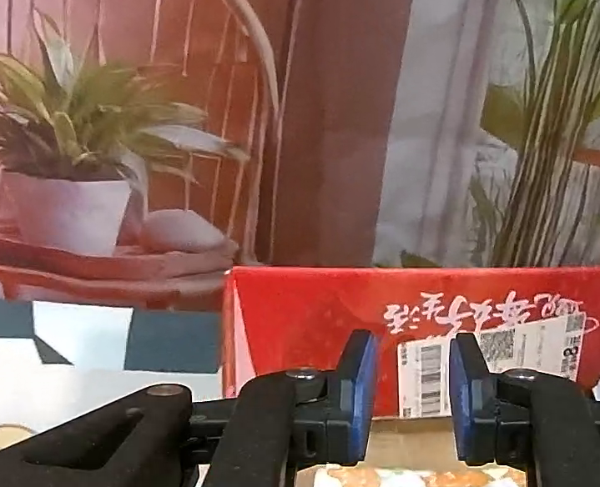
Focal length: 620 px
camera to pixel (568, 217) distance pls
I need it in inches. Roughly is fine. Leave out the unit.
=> 25
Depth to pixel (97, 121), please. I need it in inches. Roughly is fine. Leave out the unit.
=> 22
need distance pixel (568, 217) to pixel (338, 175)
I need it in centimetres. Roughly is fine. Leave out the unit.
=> 26
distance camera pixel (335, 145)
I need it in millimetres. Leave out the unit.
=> 585
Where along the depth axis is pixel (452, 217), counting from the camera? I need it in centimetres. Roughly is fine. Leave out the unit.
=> 63
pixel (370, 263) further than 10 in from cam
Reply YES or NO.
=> YES
